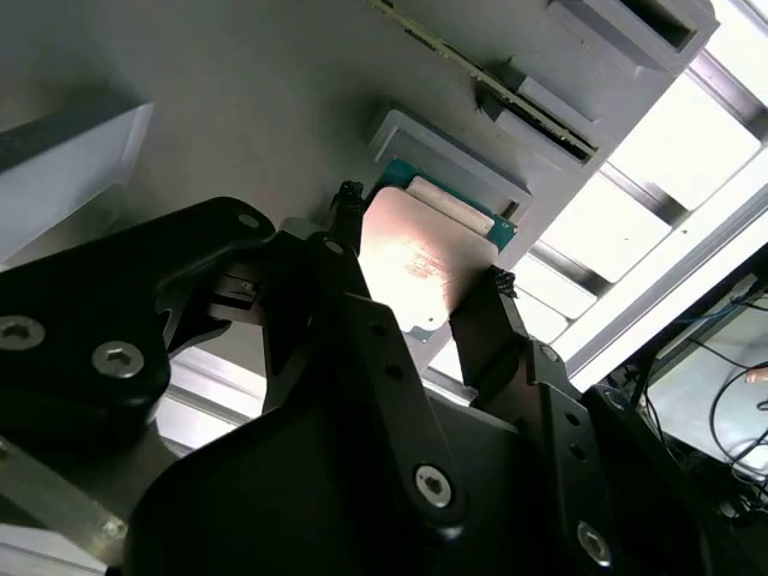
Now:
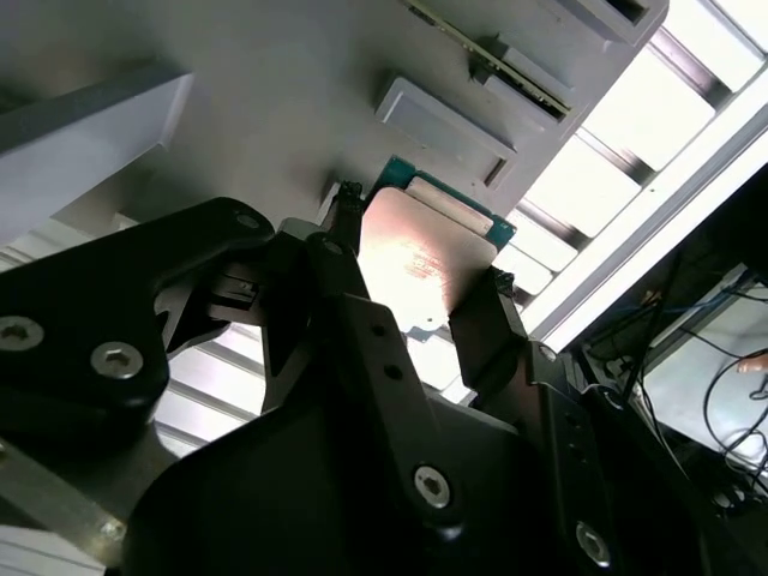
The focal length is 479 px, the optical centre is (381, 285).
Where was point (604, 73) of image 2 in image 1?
[634, 103]
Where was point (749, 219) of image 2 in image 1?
hidden
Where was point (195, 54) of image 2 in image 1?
[153, 81]
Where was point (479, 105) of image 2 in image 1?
[487, 139]
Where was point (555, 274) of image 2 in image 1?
[570, 321]
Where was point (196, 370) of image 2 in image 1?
[171, 420]
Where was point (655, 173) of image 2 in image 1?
[688, 212]
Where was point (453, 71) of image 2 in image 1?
[457, 102]
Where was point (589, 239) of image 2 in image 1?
[610, 284]
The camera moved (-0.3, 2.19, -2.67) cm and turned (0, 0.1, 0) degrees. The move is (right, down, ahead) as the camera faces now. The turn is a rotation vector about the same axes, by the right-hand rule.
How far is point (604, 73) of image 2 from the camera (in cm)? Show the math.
Same point in image 1: (634, 103)
Lens distortion: small
With the camera's turn undone = (634, 103) rotated by (0, -0.1, 0) degrees = (633, 103)
Parallax in y = 103 - 73 = 30 px
Pixels from centre = 103 - 285 = -182 px
Depth = (focal length * move down - pixels from centre * move ahead) / parallax = (479 * 2.19 - (-182) * (-2.67)) / 30 = (1049.01 - 485.94) / 30 = 563.07 / 30 = 18.8 cm
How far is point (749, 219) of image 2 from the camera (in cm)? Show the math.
Same point in image 1: hidden, so can't triangulate
Depth ≈ 93.4 cm
